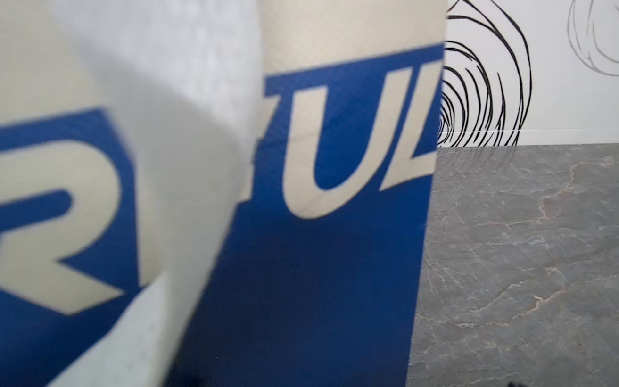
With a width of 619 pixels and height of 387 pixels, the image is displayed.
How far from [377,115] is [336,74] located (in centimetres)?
1.6

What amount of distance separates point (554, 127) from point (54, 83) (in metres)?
0.586

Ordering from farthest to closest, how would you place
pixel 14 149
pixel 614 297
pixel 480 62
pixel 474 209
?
pixel 480 62 > pixel 474 209 > pixel 614 297 > pixel 14 149

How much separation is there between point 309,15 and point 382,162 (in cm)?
4.0

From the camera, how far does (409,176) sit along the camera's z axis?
96 mm

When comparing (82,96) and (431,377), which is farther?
(431,377)

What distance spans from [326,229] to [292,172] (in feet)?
0.068

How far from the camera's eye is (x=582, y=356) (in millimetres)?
185

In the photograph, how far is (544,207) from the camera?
316 mm

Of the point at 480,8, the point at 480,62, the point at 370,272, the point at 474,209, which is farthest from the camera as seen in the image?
the point at 480,62

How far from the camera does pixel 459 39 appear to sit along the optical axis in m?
0.424

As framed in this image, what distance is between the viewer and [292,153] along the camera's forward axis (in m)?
0.079

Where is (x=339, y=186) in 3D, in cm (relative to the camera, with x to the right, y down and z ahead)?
(0.9, -0.2, 8.8)

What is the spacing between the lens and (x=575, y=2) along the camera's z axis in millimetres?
384

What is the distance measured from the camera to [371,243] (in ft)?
0.333

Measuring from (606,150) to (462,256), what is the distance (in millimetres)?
324

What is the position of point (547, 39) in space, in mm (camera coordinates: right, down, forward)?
(327, -198, 408)

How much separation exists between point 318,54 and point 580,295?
0.285 m

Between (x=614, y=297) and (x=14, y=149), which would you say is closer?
(x=14, y=149)

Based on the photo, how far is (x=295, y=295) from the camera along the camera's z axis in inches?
3.85

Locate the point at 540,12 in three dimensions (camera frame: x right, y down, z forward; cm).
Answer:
(30.5, -22.4, 39.5)

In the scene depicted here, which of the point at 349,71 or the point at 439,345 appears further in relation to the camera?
the point at 439,345

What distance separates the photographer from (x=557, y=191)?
336mm
